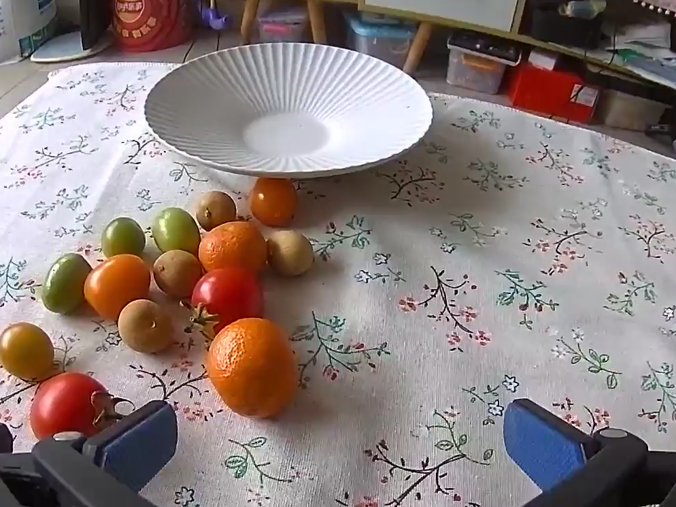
Which one is closer up, the smaller tomato or the plate? Format: JSON
=> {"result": "smaller tomato"}
To grasp the mandarin, what opening width is needed? Report lengths in cm. Format: JSON
=> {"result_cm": 3.6}
What's the camera depth reading for the fruits? Report lengths in cm. Format: JSON
=> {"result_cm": 22.1}
Estimate the true distance between the fruits located at x=228, y=293 and the tabletop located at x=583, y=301. Report lengths in cm. Format: JSON
=> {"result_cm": 20.0}
